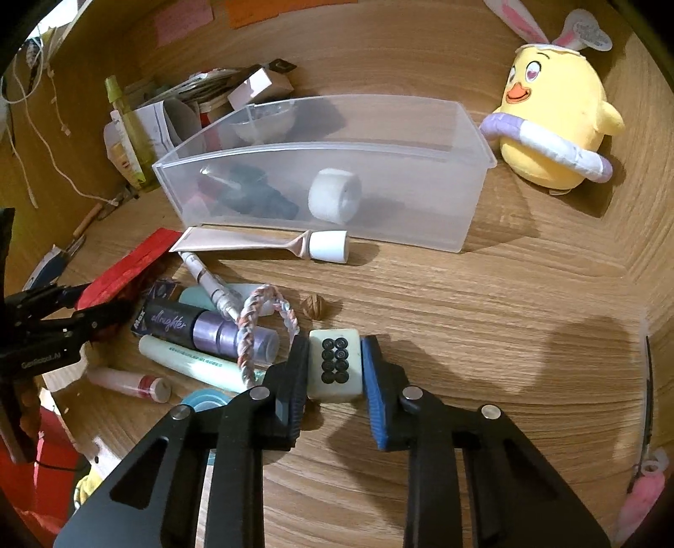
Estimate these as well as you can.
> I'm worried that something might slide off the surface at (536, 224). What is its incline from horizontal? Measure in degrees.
0 degrees
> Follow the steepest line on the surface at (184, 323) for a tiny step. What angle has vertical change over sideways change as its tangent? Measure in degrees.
9 degrees
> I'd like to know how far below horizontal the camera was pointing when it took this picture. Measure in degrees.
49 degrees
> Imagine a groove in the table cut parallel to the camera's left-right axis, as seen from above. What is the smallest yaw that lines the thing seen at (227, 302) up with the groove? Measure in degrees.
44 degrees
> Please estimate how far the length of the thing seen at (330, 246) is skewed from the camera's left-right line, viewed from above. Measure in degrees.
9 degrees
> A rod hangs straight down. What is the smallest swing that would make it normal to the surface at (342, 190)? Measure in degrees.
86 degrees
